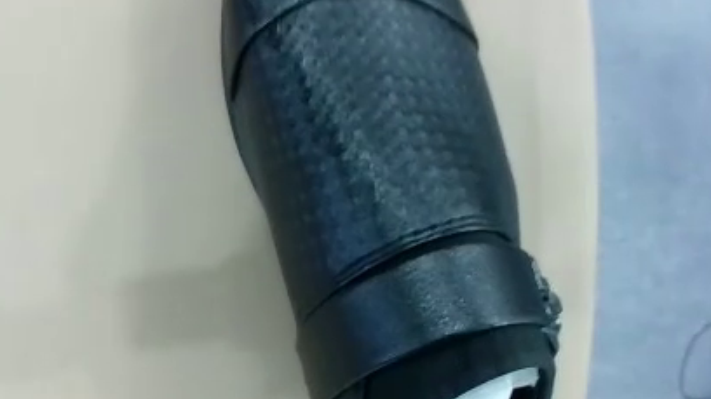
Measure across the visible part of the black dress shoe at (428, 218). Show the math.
Physical span ≈ 6.9 cm
Edges: (281, 259), (515, 194)
Span in the image = sqrt((515 - 281)^2 + (259 - 194)^2) = 243 px
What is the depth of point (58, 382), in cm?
22.3
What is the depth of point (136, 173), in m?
0.21
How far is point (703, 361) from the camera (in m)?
1.43
